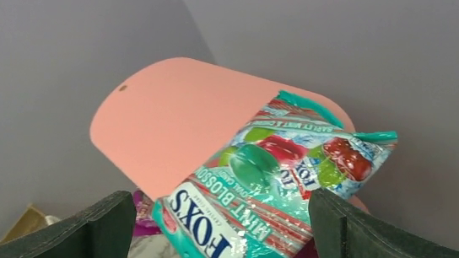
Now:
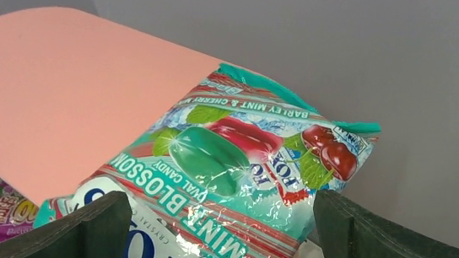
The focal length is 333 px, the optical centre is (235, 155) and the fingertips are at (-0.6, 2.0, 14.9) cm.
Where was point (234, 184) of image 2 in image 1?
[268, 184]
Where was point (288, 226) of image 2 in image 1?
[304, 215]
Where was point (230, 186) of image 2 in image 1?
[265, 186]
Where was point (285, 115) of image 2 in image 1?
[315, 130]
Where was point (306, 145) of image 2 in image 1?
[325, 154]
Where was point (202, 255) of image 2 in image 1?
[240, 233]
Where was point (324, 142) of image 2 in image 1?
[341, 150]
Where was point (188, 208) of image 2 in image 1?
[235, 202]
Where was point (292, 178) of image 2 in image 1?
[311, 179]
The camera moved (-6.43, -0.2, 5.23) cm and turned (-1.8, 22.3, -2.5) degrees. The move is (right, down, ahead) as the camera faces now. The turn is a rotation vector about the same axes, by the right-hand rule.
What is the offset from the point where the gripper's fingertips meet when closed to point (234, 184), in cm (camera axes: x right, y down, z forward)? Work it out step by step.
Same point in image 1: (268, 184)
Lens distortion: small
Without the rotation = (268, 184) rotated by (1.8, -22.3, 2.5) degrees = (134, 173)
Shift in x = 134 − 234 = -100 px
Pixels from centre = 134 − 235 = -101 px
Depth = (focal length × move right − pixels from centre × move ahead) ÷ shift = (333 × (-6.43) − (-101) × 5.23) ÷ (-100) = (-2141.19 − (-528.23)) ÷ (-100) = -1612.96 ÷ (-100) = 16.1 cm
Right of the camera = (x − centre x) × depth ÷ focal length = (234 − 235) × 16.1 ÷ 333 = 0.0 cm
Down from the camera = (y − centre y) × depth ÷ focal length = (184 − 155) × 16.1 ÷ 333 = 1.4 cm
Offset = (right, down, depth) − fingertips = (0.0, 1.4, 16.1) − (-0.6, 2.0, 14.9) = (0.6, -0.6, 1.2) cm
Between the fingers? maybe
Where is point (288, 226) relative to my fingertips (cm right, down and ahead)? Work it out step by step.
Same point in image 1: (304, 215)
Lens distortion: small
Without the rotation = (304, 215) rotated by (1.8, -22.3, 2.5) degrees = (170, 204)
Shift in x = 170 − 288 = -118 px
Pixels from centre = 170 − 235 = -65 px
Depth = (focal length × move right − pixels from centre × move ahead) ÷ shift = (333 × (-6.43) − (-65) × 5.23) ÷ (-118) = (-2141.19 − (-339.95)) ÷ (-118) = -1801.24 ÷ (-118) = 15.3 cm
Right of the camera = (x − centre x) × depth ÷ focal length = (288 − 235) × 15.3 ÷ 333 = 2.4 cm
Down from the camera = (y − centre y) × depth ÷ focal length = (226 − 155) × 15.3 ÷ 333 = 3.3 cm
Offset = (right, down, depth) − fingertips = (2.4, 3.3, 15.3) − (-0.6, 2.0, 14.9) = (3.0, 1.3, 0.4) cm
Between the fingers? maybe
